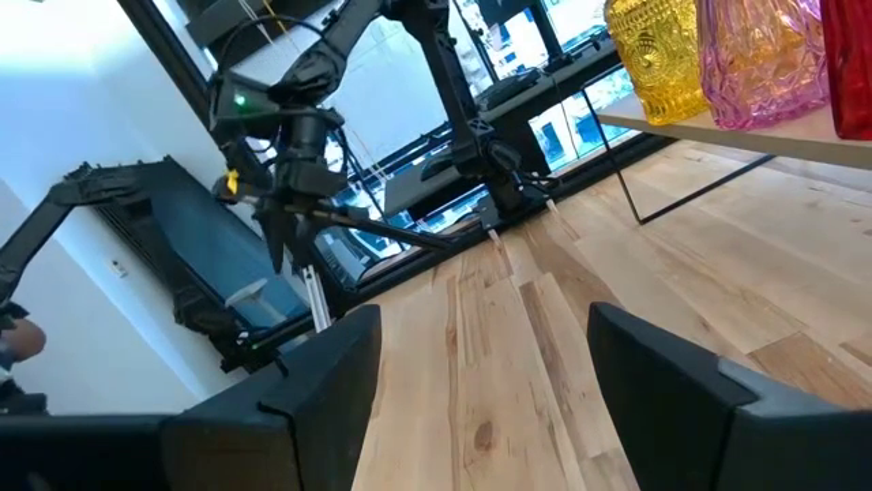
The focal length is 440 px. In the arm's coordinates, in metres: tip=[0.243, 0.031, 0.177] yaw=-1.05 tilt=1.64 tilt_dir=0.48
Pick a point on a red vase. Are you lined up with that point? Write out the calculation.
Red vase: pixel (846, 62)
Spot straight below the gripper: below the image
Error right in the image ≈ 0.160 m
Error up in the image ≈ 0.084 m
Image right, in the arm's axes = (cos(yaw), sin(yaw)) = (cos(-1.05), sin(-1.05)) = (0.498, -0.867)
Image up, in the arm's axes = (-sin(yaw), cos(yaw)) = (0.867, 0.498)
Move = error right × image right + error up × image up = 0.160 × (0.498, -0.867) + 0.084 × (0.867, 0.498) = (0.153, -0.097) m
Target = tip + move = (0.243, 0.031) + (0.153, -0.097) = (0.396, -0.066) m
Length of the move = √(0.153² + (-0.097)²) = 0.181 m
Lined up (within 0.02 m)? 0.181 ≥ 0.02, so no
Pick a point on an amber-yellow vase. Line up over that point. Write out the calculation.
Amber-yellow vase: pixel (651, 25)
Spot straight below the gripper: below the image
Error right in the image ≈ 0.173 m
Error up in the image ≈ 0.245 m
Image right, in the arm's axes = (cos(yaw), sin(yaw)) = (cos(-1.05), sin(-1.05)) = (0.498, -0.867)
Image up, in the arm's axes = (-sin(yaw), cos(yaw)) = (0.867, 0.498)
Move = error right × image right + error up × image up = 0.173 × (0.498, -0.867) + 0.245 × (0.867, 0.498) = (0.299, -0.028) m
Target = tip + move = (0.243, 0.031) + (0.299, -0.028) = (0.542, 0.003) m
Length of the move = √(0.299² + (-0.028)²) = 0.300 m
Lined up to begin with (within 0.02 m)? 0.300 ≥ 0.02, so no
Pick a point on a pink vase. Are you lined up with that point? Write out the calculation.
Pink vase: pixel (760, 36)
Spot straight below the gripper: below the image
Error right in the image ≈ 0.175 m
Error up in the image ≈ 0.145 m
Image right, in the arm's axes = (cos(yaw), sin(yaw)) = (cos(-1.05), sin(-1.05)) = (0.498, -0.867)
Image up, in the arm's axes = (-sin(yaw), cos(yaw)) = (0.867, 0.498)
Move = error right × image right + error up × image up = 0.175 × (0.498, -0.867) + 0.145 × (0.867, 0.498) = (0.213, -0.080) m
Target = tip + move = (0.243, 0.031) + (0.213, -0.080) = (0.456, -0.049) m
Length of the move = √(0.213² + (-0.080)²) = 0.228 m
Lined up (within 0.02 m)? 0.228 ≥ 0.02, so no
